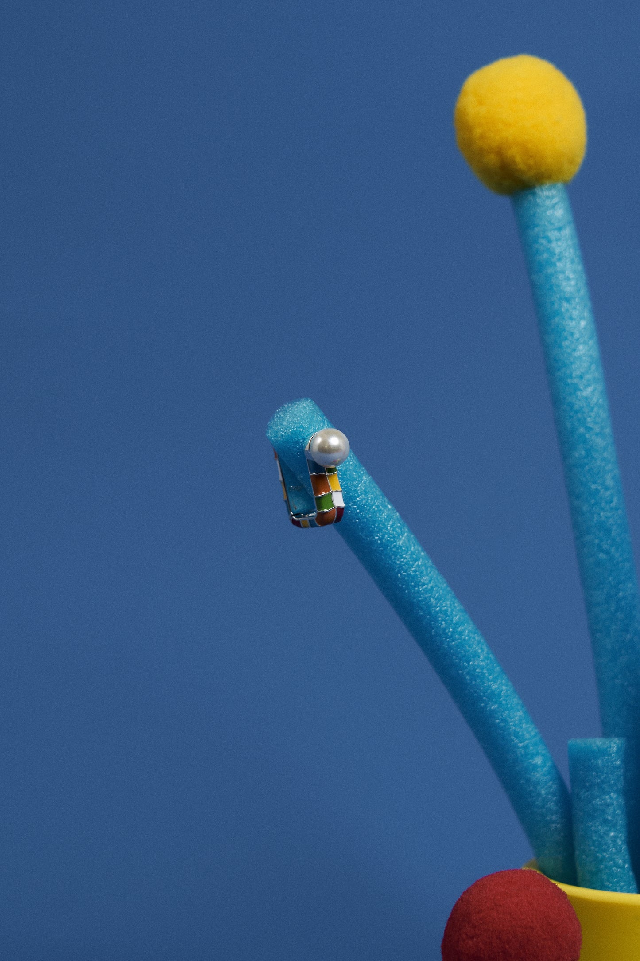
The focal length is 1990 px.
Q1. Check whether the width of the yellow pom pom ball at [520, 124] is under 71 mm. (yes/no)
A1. Yes.

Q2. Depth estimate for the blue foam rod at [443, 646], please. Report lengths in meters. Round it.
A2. 0.45 m.

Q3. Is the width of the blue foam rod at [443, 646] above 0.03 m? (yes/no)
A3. No.

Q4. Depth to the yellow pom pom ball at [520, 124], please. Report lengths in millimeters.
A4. 439 mm.

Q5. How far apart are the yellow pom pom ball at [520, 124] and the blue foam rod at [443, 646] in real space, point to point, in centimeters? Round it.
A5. 12 cm.

